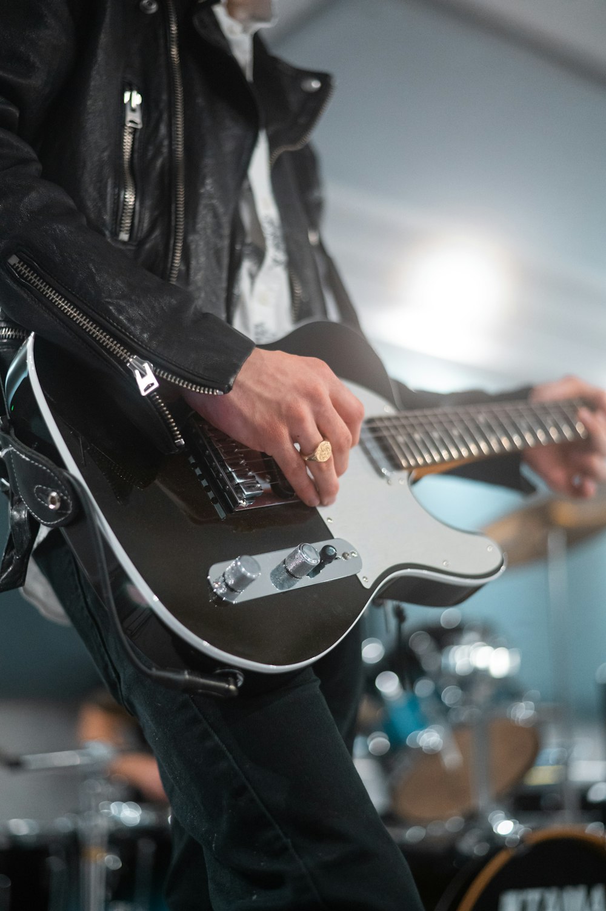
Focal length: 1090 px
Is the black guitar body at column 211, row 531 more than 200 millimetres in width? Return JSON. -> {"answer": true}
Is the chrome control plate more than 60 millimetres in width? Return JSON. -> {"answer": false}
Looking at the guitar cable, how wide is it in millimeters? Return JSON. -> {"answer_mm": 6}
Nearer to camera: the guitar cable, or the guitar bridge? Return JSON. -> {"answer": "guitar cable"}
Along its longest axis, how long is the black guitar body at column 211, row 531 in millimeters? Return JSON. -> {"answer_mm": 404}
